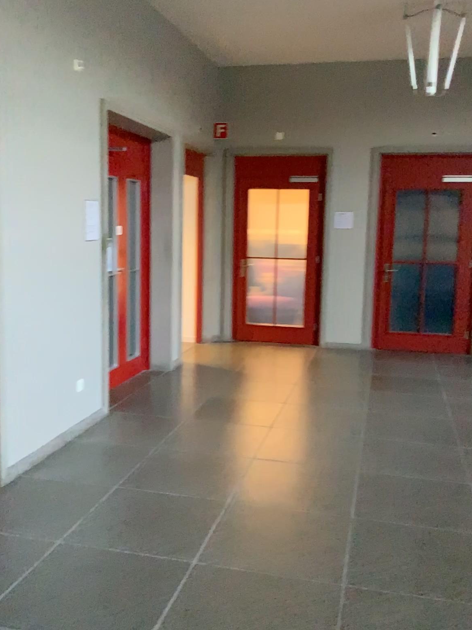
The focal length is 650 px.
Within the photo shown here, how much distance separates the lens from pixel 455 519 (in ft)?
11.7

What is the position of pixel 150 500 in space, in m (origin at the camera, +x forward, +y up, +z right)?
(3.68, -1.04, -0.48)

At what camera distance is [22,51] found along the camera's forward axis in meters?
3.85

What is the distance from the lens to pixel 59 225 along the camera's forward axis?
449cm

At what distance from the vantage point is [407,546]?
325 cm

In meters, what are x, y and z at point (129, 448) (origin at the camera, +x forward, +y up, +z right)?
(4.49, -0.92, -0.73)

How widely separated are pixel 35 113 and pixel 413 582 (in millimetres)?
3397

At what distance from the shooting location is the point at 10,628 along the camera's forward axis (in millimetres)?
2526

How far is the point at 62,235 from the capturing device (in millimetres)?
4549

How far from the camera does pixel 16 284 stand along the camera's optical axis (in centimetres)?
398

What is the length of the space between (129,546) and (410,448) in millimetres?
2262

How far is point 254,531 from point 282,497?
1.45 feet

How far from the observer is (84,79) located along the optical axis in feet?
15.2

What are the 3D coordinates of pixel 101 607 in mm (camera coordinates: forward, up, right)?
(2670, -1186, -543)

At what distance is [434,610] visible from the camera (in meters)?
2.72
